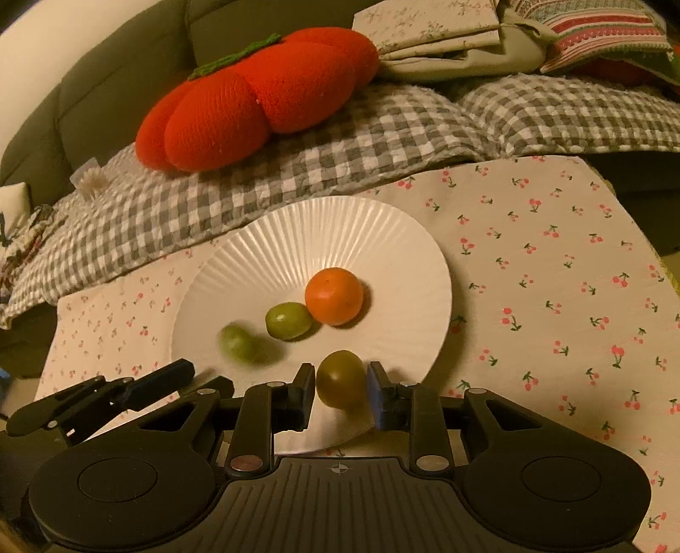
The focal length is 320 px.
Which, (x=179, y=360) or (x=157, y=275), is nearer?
(x=179, y=360)

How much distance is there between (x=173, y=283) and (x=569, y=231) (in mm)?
408

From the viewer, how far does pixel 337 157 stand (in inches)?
12.64

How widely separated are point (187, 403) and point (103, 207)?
492 mm

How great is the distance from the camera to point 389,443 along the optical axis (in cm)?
17.7

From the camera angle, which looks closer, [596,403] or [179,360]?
[596,403]

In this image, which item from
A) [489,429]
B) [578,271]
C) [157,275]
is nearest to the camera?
[489,429]

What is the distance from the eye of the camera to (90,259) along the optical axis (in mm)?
373

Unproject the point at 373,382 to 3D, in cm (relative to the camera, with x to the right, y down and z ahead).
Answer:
(1.2, 3.3, 11.4)

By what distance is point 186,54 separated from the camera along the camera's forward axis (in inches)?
23.48

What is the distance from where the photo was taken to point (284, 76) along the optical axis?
27.1 centimetres

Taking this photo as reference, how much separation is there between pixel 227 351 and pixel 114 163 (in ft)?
2.48

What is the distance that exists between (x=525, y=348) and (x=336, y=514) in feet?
0.62

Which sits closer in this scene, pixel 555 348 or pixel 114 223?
pixel 555 348

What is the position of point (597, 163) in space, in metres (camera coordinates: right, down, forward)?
(0.335, -0.171, 0.285)

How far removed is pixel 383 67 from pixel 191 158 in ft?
1.06

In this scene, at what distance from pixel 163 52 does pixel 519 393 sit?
1012 mm

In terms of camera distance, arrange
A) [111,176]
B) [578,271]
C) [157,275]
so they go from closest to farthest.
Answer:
1. [578,271]
2. [157,275]
3. [111,176]

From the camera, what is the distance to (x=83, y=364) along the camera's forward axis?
30.4 cm

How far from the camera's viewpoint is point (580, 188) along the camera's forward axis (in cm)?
23.5

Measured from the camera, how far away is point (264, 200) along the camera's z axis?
0.33 metres

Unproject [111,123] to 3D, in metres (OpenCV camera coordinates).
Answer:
(-0.689, -0.514, 0.665)

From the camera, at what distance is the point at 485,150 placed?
0.29 metres
